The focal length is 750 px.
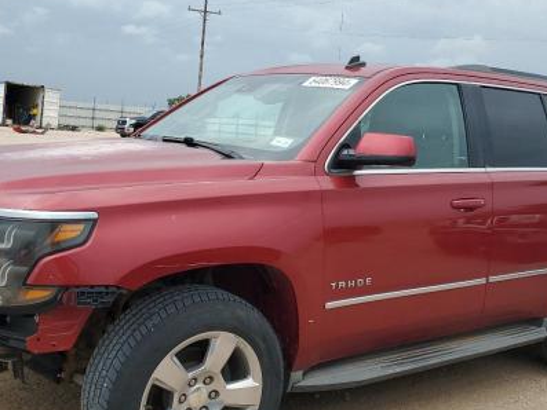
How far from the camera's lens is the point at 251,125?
382 centimetres

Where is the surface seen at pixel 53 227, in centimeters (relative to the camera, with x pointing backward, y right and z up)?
(-263, -78, -8)

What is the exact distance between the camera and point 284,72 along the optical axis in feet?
14.1

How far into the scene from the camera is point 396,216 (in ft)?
11.6

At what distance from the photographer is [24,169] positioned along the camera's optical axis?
2960 millimetres

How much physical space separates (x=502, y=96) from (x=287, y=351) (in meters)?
2.07

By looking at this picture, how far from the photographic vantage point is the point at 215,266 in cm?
309

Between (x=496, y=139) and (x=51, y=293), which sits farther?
(x=496, y=139)

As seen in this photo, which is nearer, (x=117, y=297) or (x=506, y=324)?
(x=117, y=297)

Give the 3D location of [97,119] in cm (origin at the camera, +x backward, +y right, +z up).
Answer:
(-5296, -1249, 610)

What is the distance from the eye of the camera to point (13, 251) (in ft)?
8.63

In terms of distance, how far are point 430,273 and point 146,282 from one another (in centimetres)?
154

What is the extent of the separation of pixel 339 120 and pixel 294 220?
61 centimetres

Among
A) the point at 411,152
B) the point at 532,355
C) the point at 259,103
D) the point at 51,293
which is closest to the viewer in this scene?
the point at 51,293

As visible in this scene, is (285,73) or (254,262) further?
(285,73)

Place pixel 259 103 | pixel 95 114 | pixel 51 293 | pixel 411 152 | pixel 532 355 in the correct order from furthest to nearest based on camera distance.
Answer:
pixel 95 114
pixel 532 355
pixel 259 103
pixel 411 152
pixel 51 293

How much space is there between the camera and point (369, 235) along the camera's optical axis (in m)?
3.43

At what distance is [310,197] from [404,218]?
1.87 ft

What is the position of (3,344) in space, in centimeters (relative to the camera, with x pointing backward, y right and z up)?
(-274, -99, -51)

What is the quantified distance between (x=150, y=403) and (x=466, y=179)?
199 cm

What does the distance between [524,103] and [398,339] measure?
172 centimetres

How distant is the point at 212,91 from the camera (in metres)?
4.57

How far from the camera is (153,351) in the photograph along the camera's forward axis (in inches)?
110
